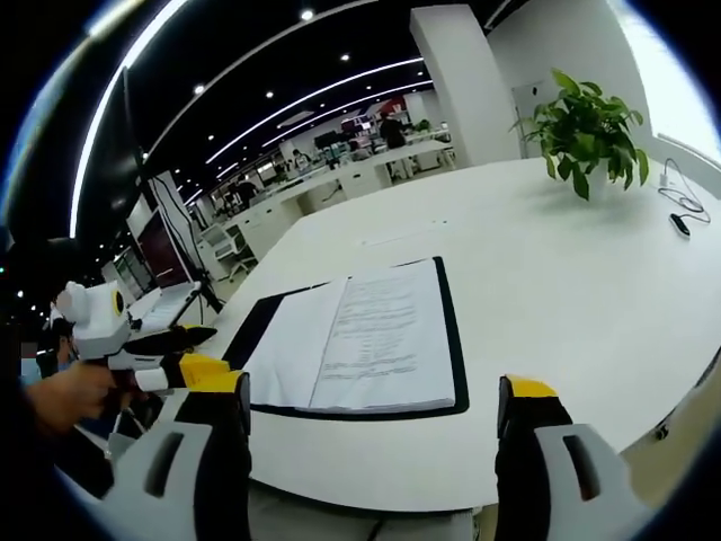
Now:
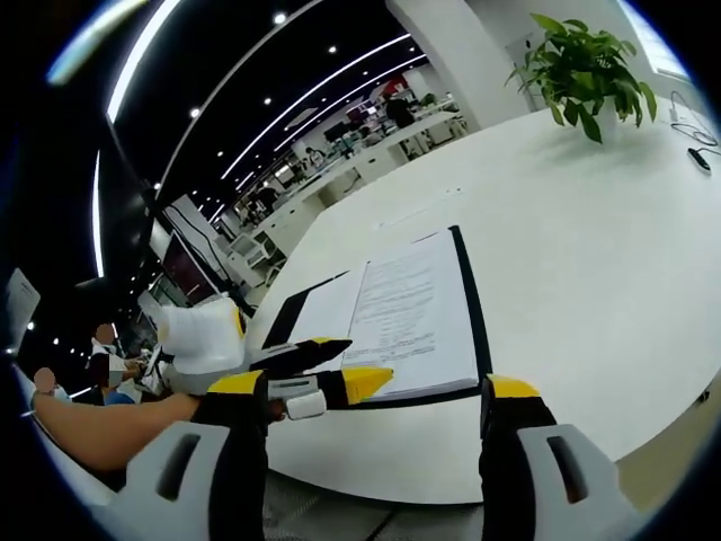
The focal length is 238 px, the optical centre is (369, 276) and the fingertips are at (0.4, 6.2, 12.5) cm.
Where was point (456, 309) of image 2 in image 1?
[436, 335]
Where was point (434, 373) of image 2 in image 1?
[413, 391]
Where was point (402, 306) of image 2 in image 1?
[383, 325]
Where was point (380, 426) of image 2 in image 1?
[359, 438]
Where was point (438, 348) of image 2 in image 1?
[418, 370]
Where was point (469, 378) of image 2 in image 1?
[446, 398]
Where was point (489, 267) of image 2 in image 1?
[469, 300]
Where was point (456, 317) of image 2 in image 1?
[436, 342]
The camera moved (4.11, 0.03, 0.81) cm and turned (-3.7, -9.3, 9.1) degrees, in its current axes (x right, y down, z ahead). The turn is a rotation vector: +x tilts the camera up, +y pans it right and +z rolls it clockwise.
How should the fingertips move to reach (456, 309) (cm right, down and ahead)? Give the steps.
Same point in image 1: (436, 335)
Lens distortion: small
Corrected for the turn = (436, 335) rotated by (3.7, 9.3, -9.1) degrees = (487, 307)
Shift in x = 487 − 456 = 31 px
Pixels from centre = 487 − 369 = 118 px
Depth = (focal length × move right − pixels from centre × move ahead) ÷ shift = (238 × 4.11 − 118 × 0.81) ÷ 31 = (978.18 − 95.58) ÷ 31 = 882.6 ÷ 31 = 28.5 cm
Right of the camera ≈ 11.0 cm
Down from the camera ≈ 4.1 cm
Offset = (right, down, depth) − fingertips = (11.0, 4.1, 28.5) − (0.4, 6.2, 12.5) = (10.6, -2.1, 16.0) cm
Is that point where the fingertips would close? no
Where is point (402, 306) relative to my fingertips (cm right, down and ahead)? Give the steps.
Same point in image 1: (383, 325)
Lens distortion: small
Corrected for the turn = (383, 325) rotated by (3.7, 9.3, -9.1) degrees = (429, 304)
Shift in x = 429 − 402 = 27 px
Pixels from centre = 429 − 369 = 60 px
Depth = (focal length × move right − pixels from centre × move ahead) ÷ shift = (238 × 4.11 − 60 × 0.81) ÷ 27 = (978.18 − 48.6) ÷ 27 = 929.58 ÷ 27 = 34.4 cm
Right of the camera = (x − centre x) × depth ÷ focal length = (402 − 369) × 34.4 ÷ 238 = 4.8 cm
Down from the camera = (y − centre y) × depth ÷ focal length = (306 − 276) × 34.4 ÷ 238 = 4.3 cm
Offset = (right, down, depth) − fingertips = (4.8, 4.3, 34.4) − (0.4, 6.2, 12.5) = (4.4, -1.9, 21.9) cm
Is that point where the fingertips would close? no
